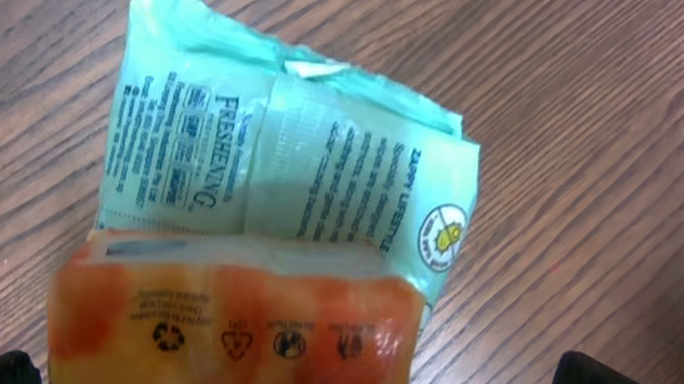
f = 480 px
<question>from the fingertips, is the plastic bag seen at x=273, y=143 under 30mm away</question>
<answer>No</answer>
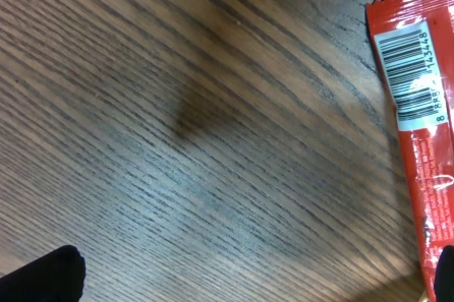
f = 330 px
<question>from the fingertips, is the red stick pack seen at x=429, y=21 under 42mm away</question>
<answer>No</answer>
